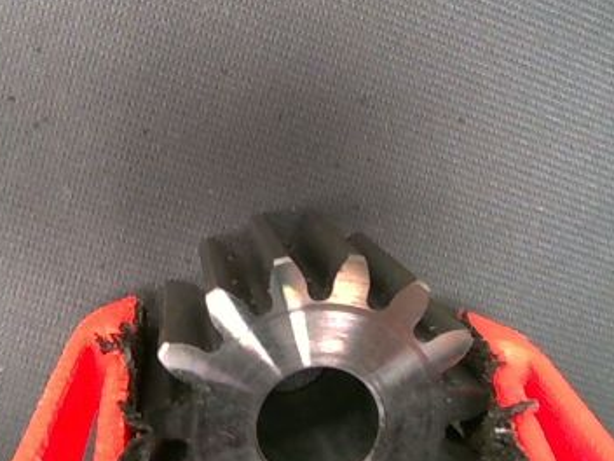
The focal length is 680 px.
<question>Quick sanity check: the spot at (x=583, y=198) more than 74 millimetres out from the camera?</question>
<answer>yes</answer>
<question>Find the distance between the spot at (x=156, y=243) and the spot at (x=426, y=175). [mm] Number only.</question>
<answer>45</answer>
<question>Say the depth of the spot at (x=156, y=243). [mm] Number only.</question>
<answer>103</answer>
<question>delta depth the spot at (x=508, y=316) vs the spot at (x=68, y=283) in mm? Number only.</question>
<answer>20</answer>
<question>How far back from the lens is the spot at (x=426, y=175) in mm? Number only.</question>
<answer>112</answer>
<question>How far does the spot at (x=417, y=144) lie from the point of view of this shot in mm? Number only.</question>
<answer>111</answer>
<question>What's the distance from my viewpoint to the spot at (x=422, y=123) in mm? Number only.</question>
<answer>110</answer>
